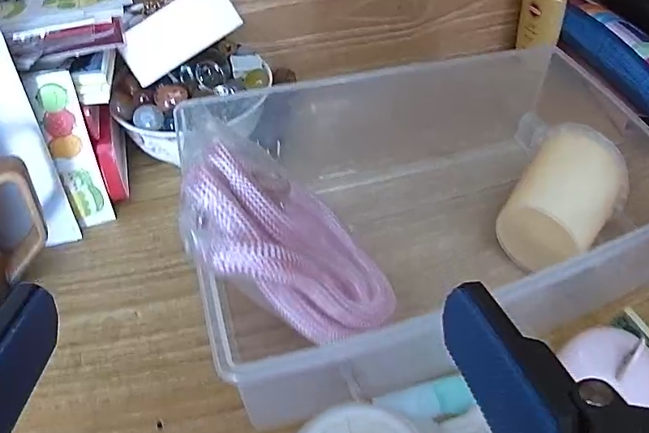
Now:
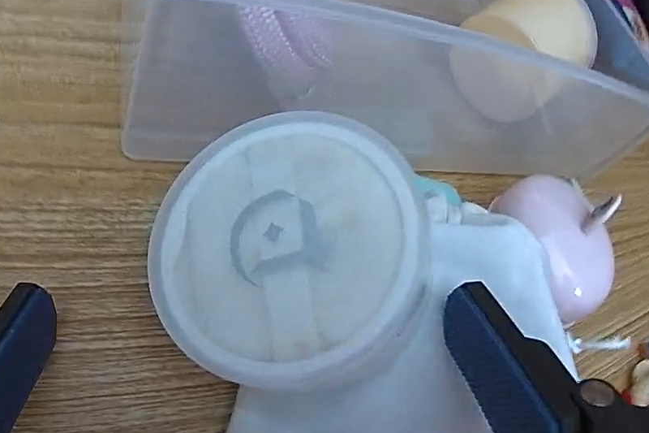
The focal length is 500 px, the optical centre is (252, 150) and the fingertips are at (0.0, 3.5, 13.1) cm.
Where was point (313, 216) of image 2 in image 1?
out of view
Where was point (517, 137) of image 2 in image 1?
[575, 285]
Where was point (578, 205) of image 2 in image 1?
[616, 352]
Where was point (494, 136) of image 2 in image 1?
[555, 293]
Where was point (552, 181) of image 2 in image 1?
[596, 334]
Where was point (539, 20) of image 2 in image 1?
[564, 192]
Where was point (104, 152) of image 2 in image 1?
[242, 428]
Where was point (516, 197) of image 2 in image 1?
[566, 356]
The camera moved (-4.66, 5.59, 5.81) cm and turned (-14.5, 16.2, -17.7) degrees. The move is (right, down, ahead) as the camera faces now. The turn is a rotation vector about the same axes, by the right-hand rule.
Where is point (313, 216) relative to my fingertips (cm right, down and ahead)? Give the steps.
Match in image 1: out of view, so can't triangulate
Depth: about 10.5 cm
Right of the camera = (x - centre x) * depth / focal length = (313 - 252) * 10.5 / 500 = 1.3 cm
Down from the camera = (y - centre y) * depth / focal length = (216 - 150) * 10.5 / 500 = 1.4 cm
Offset = (right, down, depth) - fingertips = (1.3, 1.4, 10.5) - (0.0, 3.5, 13.1) = (1.3, -2.1, -2.6) cm
Between the fingers? no
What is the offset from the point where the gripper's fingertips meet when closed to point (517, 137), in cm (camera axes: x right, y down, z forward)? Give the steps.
Match in image 1: (575, 285)
Lens distortion: too large to triangulate
Depth: about 18.2 cm
Right of the camera: about 10.8 cm
Down from the camera: about -0.5 cm
Offset = (right, down, depth) - fingertips = (10.8, -0.5, 18.2) - (0.0, 3.5, 13.1) = (10.8, -4.0, 5.1) cm
Between the fingers? no
